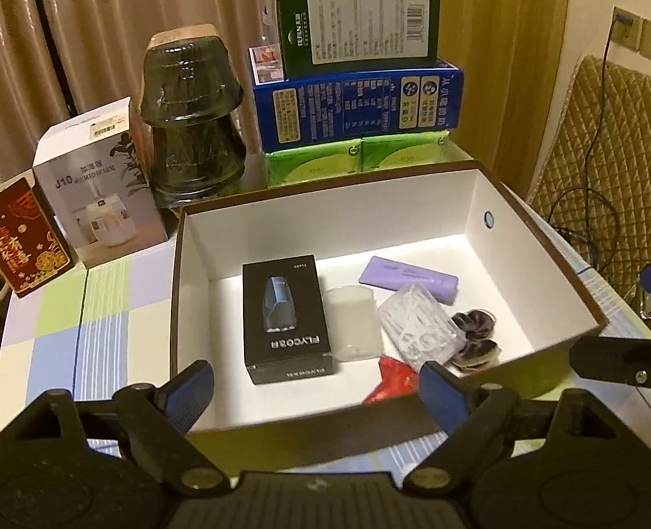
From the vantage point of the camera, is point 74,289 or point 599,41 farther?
point 599,41

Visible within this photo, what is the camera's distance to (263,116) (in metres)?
0.454

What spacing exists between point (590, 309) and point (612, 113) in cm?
68.8

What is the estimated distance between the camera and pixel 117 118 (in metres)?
0.406

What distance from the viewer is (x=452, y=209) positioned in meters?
0.466

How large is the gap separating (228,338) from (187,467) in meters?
0.356

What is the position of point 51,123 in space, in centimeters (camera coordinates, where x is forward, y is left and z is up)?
(112.1, 102.0, 53.7)

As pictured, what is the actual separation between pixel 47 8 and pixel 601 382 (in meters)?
1.674

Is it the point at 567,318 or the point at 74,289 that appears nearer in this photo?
the point at 567,318

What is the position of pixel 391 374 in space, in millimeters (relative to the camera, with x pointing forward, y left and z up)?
(347, -61, -101)

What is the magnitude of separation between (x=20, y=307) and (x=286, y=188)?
1.405ft

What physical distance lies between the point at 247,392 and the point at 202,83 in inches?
12.94

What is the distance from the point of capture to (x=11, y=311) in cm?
42.9

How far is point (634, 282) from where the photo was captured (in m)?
0.696

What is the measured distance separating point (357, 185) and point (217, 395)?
0.260 metres

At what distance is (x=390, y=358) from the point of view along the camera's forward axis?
0.367 m

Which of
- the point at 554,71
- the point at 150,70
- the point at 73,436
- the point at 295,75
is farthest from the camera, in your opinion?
the point at 554,71

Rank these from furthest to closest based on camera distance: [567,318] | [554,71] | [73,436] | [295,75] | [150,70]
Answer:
[554,71]
[295,75]
[150,70]
[567,318]
[73,436]

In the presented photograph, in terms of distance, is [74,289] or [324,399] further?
[74,289]

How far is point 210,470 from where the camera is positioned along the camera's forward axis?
0.061 metres

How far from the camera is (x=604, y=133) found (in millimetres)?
695

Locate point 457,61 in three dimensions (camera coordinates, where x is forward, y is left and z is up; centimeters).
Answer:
(69.1, -27.4, 41.7)

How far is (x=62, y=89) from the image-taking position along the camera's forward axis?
3.485 ft
